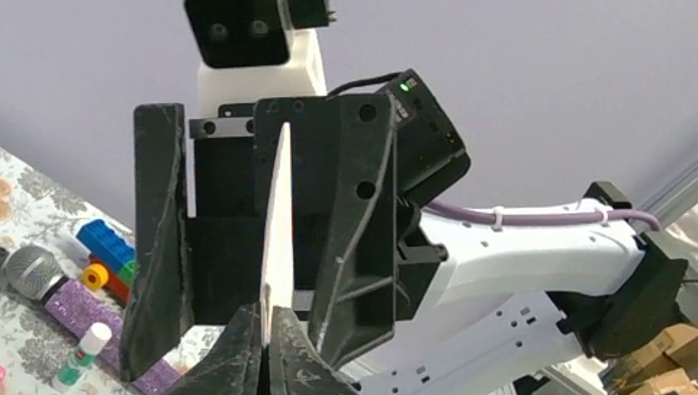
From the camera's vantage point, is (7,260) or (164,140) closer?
(164,140)

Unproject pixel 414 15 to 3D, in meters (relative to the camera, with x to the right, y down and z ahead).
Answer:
(0.071, -0.206, 0.738)

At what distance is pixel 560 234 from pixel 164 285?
0.327 m

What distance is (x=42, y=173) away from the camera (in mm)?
792

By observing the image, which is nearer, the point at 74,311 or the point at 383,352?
the point at 74,311

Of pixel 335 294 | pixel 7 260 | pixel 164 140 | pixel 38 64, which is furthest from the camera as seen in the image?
pixel 38 64

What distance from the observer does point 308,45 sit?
286 mm

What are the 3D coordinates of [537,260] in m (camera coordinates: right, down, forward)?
(0.132, 0.046, 0.458)

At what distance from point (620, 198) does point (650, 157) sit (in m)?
0.348

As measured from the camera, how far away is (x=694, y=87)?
79.4cm

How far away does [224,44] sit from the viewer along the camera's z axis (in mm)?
276

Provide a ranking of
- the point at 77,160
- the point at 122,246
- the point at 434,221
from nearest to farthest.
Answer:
1. the point at 434,221
2. the point at 122,246
3. the point at 77,160

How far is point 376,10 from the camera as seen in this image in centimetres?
73.3

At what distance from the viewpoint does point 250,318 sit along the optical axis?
128mm

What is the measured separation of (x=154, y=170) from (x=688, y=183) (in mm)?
762

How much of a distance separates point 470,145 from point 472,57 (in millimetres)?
110

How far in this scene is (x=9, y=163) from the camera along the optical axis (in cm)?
72.6

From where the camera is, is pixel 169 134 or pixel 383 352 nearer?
pixel 169 134

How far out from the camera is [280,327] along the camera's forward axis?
0.403 feet

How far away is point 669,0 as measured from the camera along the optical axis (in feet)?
2.455

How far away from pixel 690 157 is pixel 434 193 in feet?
1.910

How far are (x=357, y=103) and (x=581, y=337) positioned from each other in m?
0.366

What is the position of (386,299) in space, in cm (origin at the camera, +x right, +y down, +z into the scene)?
(1.5, 4.3, 26.2)
